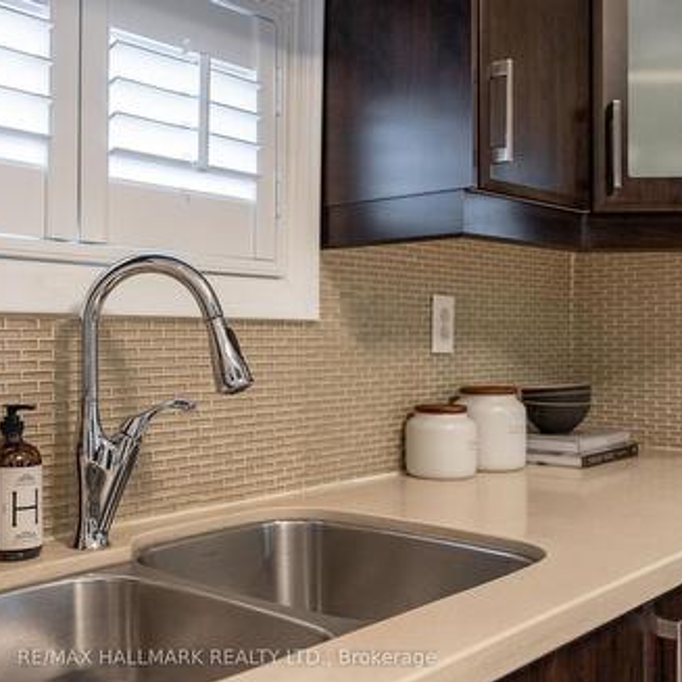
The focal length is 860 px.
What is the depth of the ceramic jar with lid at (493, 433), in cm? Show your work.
Edge pixels: (484, 385), (511, 471)
True span ≈ 18.9 cm
Apparent span = √((511 − 484)² + (471 − 385)²) = 90 px
Depth = focal length × true span ÷ apparent span = 860 × 18.9 ÷ 90 = 180.6 cm
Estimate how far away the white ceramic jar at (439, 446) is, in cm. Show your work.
Edge pixels: (439, 403), (439, 480)
True span ≈ 15.3 cm
Apparent span = 480 − 403 = 77 px
Depth = focal length × true span ÷ apparent span = 860 × 15.3 ÷ 77 = 170.9 cm
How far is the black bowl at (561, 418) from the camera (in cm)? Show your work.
Edge pixels: (526, 413), (588, 413)
True span ≈ 14.2 cm
Apparent span = 588 − 526 = 62 px
Depth = focal length × true span ÷ apparent span = 860 × 14.2 ÷ 62 = 197.0 cm
